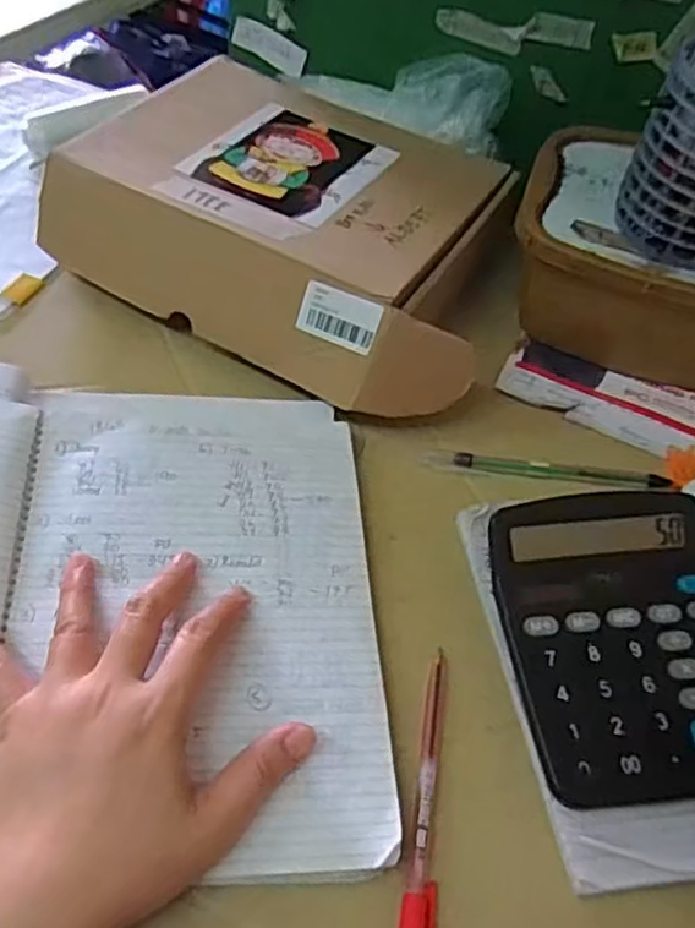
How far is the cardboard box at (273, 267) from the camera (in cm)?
56.4
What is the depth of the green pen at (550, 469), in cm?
48.6
